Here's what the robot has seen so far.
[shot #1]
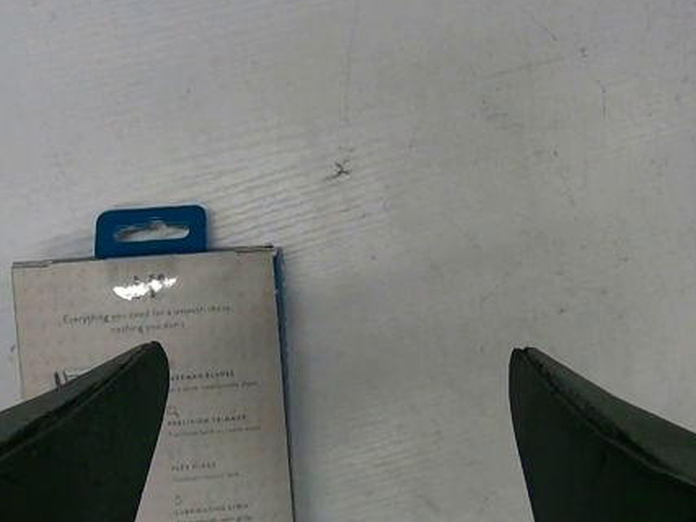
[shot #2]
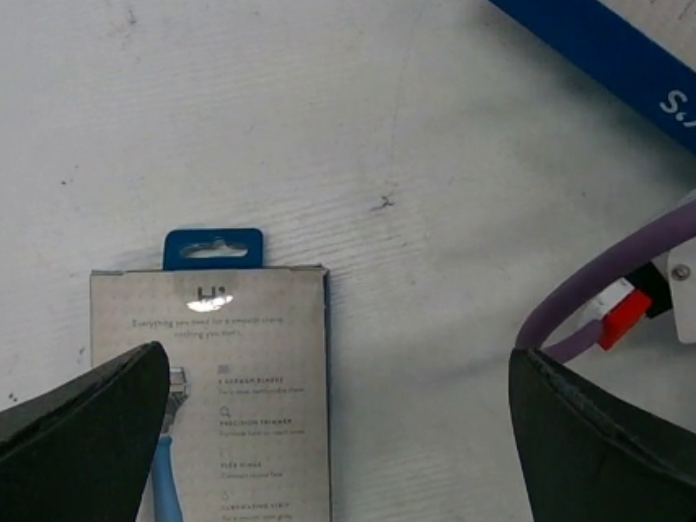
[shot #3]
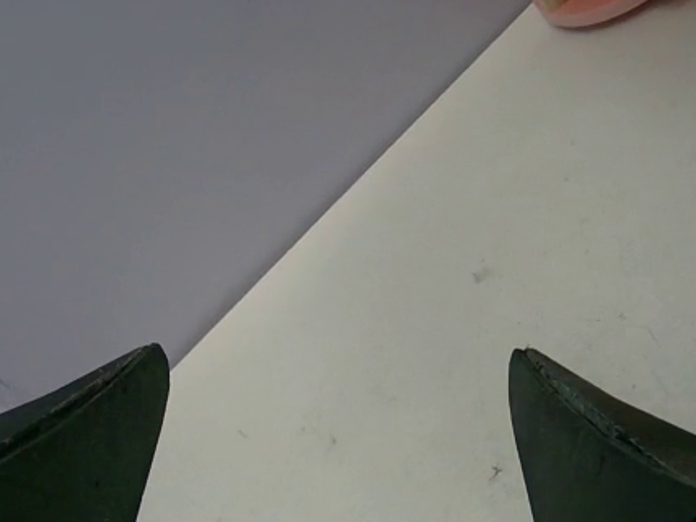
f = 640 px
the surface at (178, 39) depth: 24.7 inches
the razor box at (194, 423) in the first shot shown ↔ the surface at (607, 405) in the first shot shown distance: 8.3 inches
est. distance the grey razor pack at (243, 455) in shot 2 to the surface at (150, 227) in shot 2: 5.1 inches
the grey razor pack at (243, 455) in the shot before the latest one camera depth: 11.8 inches
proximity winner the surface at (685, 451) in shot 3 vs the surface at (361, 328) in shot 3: The surface at (685, 451) in shot 3
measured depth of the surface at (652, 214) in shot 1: 12.9 inches
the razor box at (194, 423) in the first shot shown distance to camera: 10.9 inches
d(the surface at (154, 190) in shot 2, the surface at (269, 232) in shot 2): 2.6 inches
